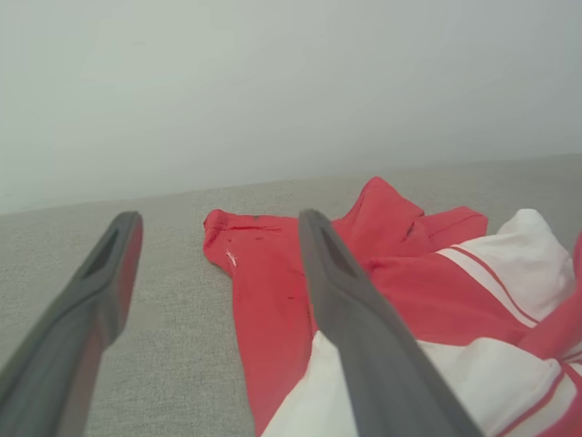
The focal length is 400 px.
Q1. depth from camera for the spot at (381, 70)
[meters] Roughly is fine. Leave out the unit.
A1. 0.63

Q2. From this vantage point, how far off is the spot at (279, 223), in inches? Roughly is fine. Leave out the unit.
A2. 15

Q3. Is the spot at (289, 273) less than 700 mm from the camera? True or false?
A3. true

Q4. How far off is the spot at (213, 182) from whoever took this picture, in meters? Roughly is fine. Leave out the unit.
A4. 0.67

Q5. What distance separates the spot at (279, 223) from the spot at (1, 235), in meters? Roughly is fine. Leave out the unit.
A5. 0.31

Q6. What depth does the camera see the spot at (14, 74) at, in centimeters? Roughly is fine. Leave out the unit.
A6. 52

